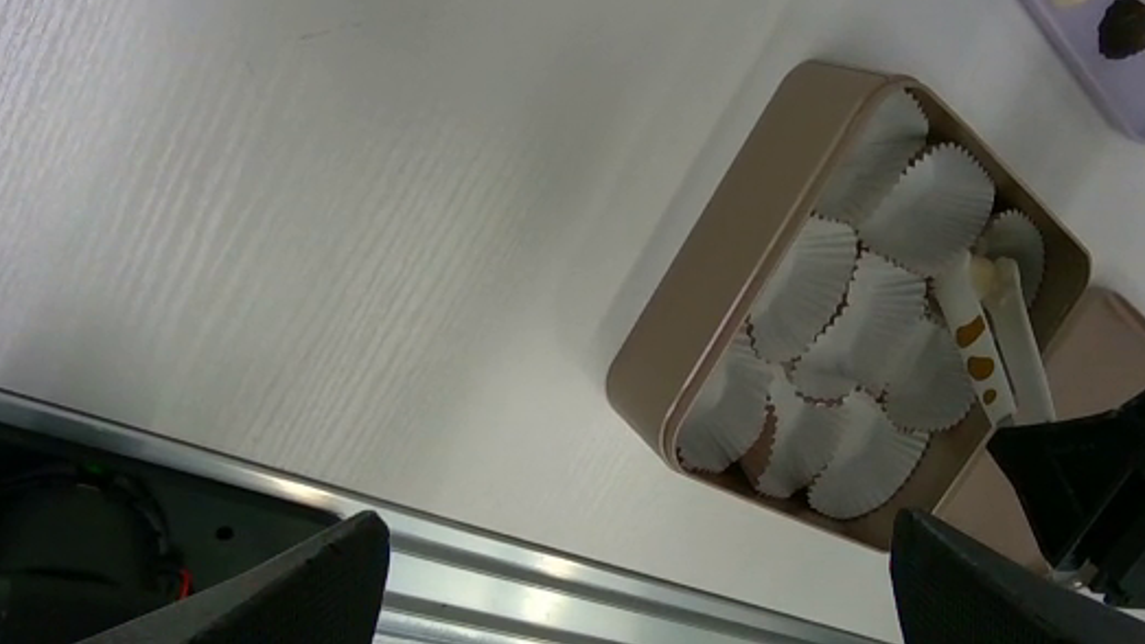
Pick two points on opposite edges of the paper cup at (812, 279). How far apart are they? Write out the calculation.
Physical span ≈ 6.7 cm
Edge pixels: (764, 355), (847, 226)
Span in pixels = √((847 - 764)² + (355 - 226)²) = 153 px
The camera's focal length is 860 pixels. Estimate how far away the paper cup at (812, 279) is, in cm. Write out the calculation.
Distance from the camera = focal length × physical span / span in pixels = 860 × 6.7 / 153 = 37.7 cm
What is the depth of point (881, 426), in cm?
44.4
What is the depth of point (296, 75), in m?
0.283
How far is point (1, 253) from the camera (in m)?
0.266
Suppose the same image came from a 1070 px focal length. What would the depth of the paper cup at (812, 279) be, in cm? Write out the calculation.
Distance from the camera = focal length × physical span / span in pixels = 1070 × 6.7 / 153 = 46.9 cm
